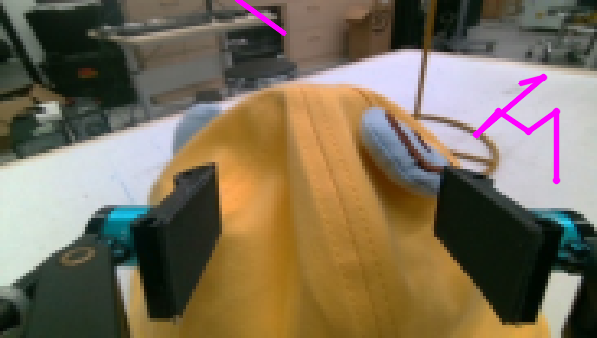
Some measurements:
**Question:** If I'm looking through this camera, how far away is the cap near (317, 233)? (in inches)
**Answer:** around 3.9 inches

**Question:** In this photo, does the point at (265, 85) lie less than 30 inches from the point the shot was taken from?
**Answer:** no

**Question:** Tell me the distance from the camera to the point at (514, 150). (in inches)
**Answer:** around 12.2 inches

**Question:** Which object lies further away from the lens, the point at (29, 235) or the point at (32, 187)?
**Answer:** the point at (32, 187)

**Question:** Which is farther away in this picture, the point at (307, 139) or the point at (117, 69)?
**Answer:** the point at (117, 69)

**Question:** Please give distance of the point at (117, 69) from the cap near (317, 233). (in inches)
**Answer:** around 108.0 inches

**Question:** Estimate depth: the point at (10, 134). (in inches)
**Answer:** around 47.7 inches

